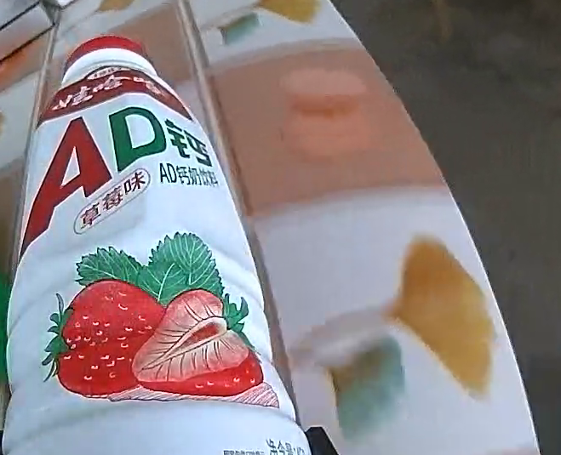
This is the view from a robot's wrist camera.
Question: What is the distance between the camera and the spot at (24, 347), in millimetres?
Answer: 92mm

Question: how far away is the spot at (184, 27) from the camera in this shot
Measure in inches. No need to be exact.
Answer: 11in

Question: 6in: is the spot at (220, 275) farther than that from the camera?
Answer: nope

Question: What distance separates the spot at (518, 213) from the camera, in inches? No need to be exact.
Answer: 26in

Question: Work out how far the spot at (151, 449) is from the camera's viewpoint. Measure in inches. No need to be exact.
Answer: 3in

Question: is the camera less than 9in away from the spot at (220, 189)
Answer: yep

